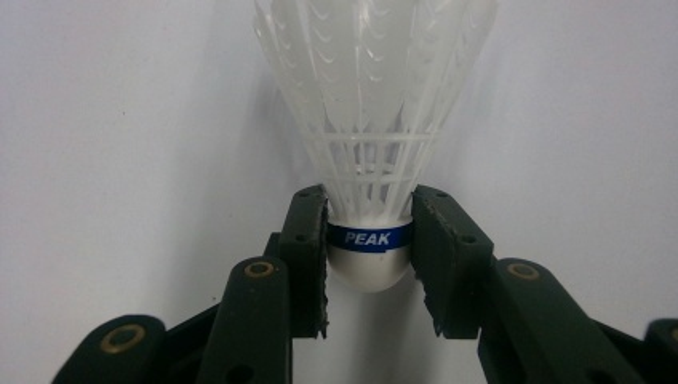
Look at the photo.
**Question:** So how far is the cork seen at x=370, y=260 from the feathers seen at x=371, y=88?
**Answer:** 1.6 inches

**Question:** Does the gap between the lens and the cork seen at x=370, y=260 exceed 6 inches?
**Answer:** Nope

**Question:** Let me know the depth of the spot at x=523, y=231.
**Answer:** 4.6 inches

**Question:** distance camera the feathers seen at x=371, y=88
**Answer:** 2.8 inches

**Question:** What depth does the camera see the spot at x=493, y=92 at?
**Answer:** 4.9 inches

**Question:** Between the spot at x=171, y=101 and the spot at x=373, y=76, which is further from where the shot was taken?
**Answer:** The spot at x=171, y=101

